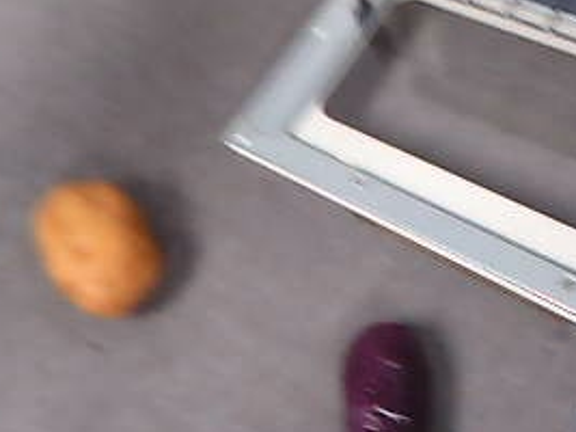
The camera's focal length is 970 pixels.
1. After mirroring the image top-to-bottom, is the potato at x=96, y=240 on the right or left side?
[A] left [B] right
[A] left
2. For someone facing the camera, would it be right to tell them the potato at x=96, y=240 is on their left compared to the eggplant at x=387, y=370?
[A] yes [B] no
[B] no
